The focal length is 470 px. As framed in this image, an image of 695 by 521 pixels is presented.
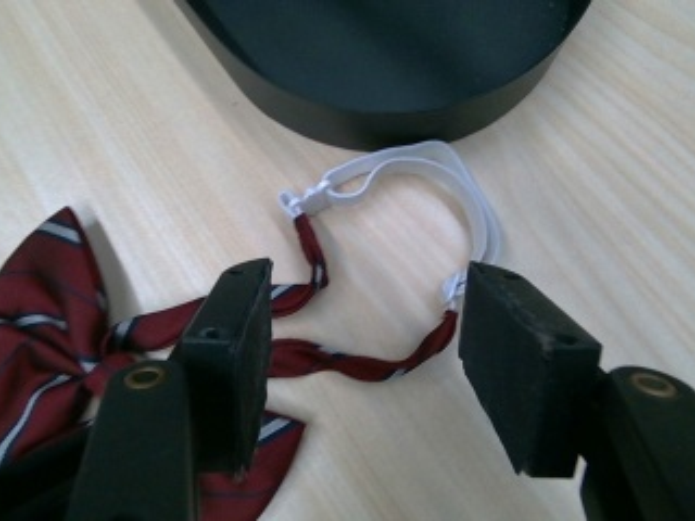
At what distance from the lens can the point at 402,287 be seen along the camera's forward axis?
172mm

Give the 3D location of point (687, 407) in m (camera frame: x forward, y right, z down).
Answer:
(0.064, 0.044, 0.019)

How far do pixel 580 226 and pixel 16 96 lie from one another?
0.767 ft

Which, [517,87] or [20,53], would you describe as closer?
[517,87]

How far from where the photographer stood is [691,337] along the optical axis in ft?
0.554

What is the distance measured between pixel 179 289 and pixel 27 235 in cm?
6.6

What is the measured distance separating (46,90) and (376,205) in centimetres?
14.8

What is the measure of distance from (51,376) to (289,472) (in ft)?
0.293

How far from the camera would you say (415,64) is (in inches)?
7.56

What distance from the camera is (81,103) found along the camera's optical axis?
7.50 inches

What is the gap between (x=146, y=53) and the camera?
19.6 cm

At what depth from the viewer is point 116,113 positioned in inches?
7.45

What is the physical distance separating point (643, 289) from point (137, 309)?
183mm

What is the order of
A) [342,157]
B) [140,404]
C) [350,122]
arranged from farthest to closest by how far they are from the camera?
[342,157] → [350,122] → [140,404]

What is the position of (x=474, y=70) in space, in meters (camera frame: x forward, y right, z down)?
(0.191, 0.050, -0.076)

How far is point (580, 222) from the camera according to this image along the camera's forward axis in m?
0.179

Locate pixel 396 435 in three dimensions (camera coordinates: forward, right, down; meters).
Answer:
(0.161, 0.016, 0.059)

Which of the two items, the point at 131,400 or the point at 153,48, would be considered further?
the point at 153,48

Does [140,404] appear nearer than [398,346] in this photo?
Yes

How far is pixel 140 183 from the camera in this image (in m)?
0.182

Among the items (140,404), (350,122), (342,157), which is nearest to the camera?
(140,404)

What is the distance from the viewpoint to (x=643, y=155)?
0.607 ft

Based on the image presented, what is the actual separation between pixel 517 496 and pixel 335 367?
0.072 m
